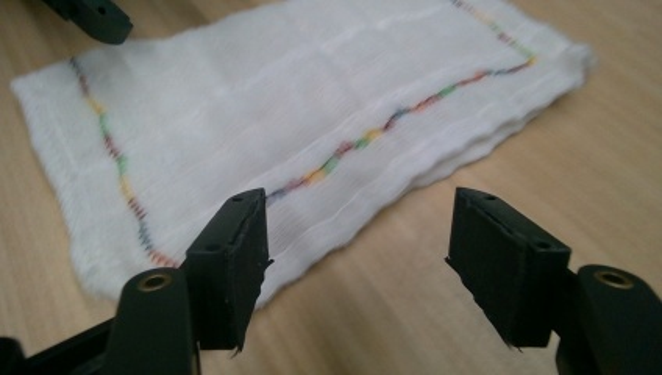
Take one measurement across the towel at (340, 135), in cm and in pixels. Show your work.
Actual size ≈ 27.5 cm
Endpoints: (63, 207), (585, 73)
Size in the image = √((585 − 63)² + (207 − 73)²) = 539 px
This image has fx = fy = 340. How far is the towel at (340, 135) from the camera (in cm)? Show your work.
Distance from the camera = focal length × actual size / size in the image = 340 × 27.5 / 539 = 17.3 cm
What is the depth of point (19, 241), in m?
0.138
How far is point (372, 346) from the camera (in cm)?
12.6
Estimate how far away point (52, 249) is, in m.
0.137
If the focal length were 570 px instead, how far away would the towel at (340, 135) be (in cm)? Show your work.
Distance from the camera = focal length × actual size / size in the image = 570 × 27.5 / 539 = 29.1 cm
